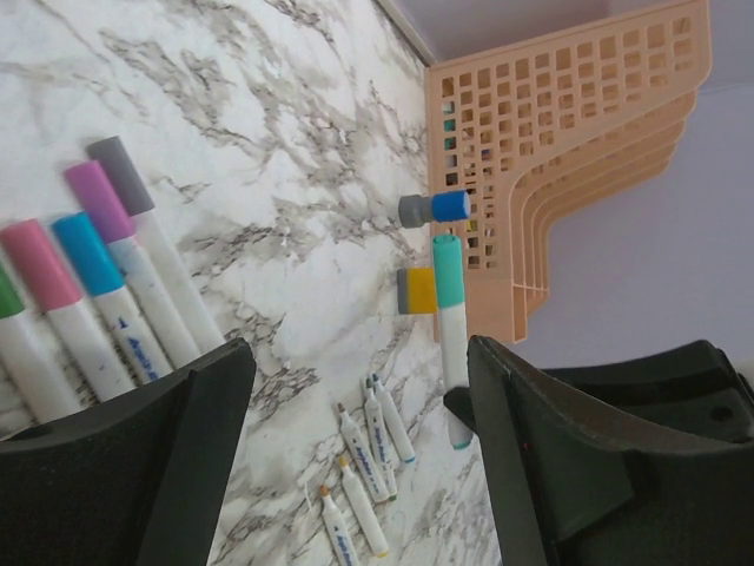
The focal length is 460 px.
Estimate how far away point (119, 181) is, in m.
0.181
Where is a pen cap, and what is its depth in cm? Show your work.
Location: (27, 244)
Edge pixels: (14, 224), (64, 305)
Apparent span = √((64 − 14)² + (305 − 224)²) = 95 px
True span ≈ 3.0 cm
Distance from the camera = focal length × true span / apparent span = 460 × 3.0 / 95 = 14.5 cm
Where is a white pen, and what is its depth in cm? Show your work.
Location: (87, 179)
Edge pixels: (121, 270), (147, 254)
Apparent span = √((147 − 121)² + (270 − 254)²) = 31 px
True span ≈ 1.2 cm
Distance from the camera = focal length × true span / apparent span = 460 × 1.2 / 31 = 17.8 cm
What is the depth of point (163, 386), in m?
0.099
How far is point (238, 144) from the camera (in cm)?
25.4
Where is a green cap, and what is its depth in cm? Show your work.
Location: (445, 247)
Edge pixels: (446, 234), (451, 305)
Apparent span = √((451 − 446)² + (305 − 234)²) = 71 px
True span ≈ 2.9 cm
Distance from the camera = focal length × true span / apparent span = 460 × 2.9 / 71 = 18.8 cm
